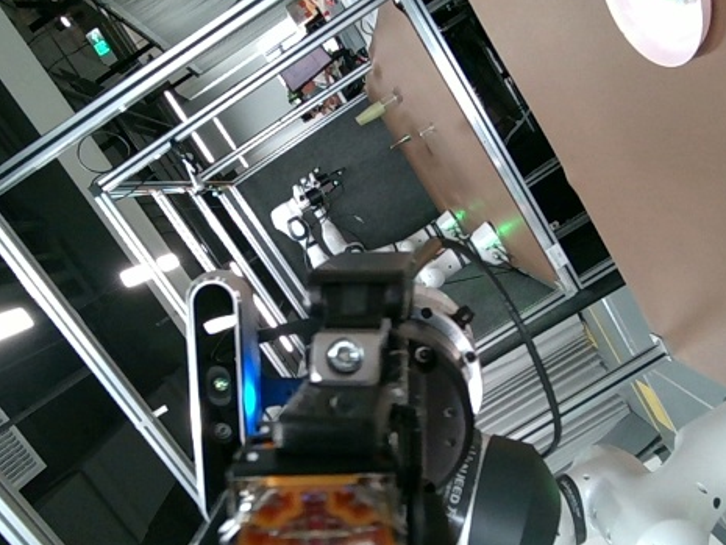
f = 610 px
Please compute the straight-line distance between the spot at pixel (605,389) and the orange switch at (319,533). [centimeters] Answer in JSON.
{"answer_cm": 154.0}

For this photo, is the spot at pixel (451,80) or the orange switch at (319,533) closer to the camera? Answer in JSON.
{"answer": "orange switch at (319,533)"}

How much more distant from the viewpoint is the spot at pixel (605,389) than the spot at pixel (573,119) in centimeters? Answer in JSON.
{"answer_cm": 30.8}

What distance separates the spot at pixel (387,486) from the spot at pixel (451,80) in centimeters? Answer in JSON.
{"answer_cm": 203.5}

Camera-to-spot at pixel (387,486) range in centimeters? Answer in JSON.
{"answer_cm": 11.9}

Work out how far the spot at pixel (665,255) is from the camera's viewpoint. [centimeters] Answer in JSON.
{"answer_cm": 113.0}

